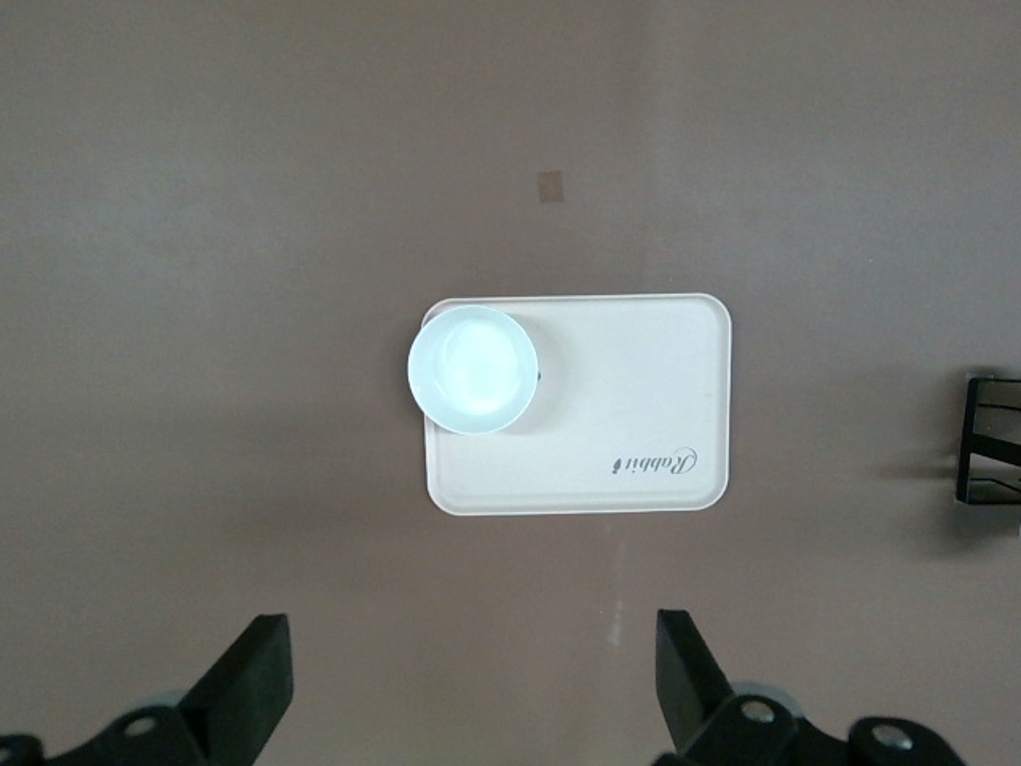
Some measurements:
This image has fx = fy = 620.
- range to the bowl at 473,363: 60.3 cm
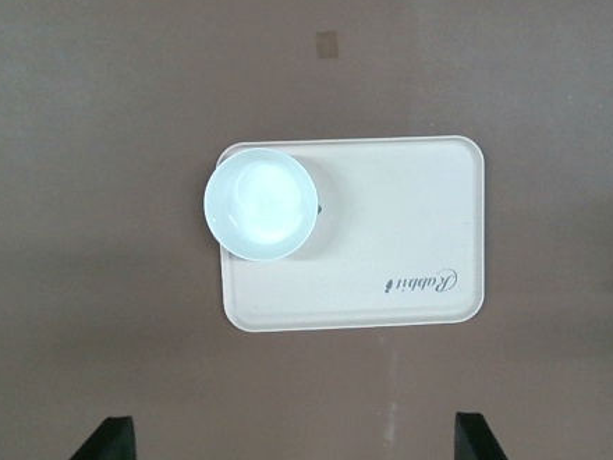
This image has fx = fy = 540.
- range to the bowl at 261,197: 60.3 cm
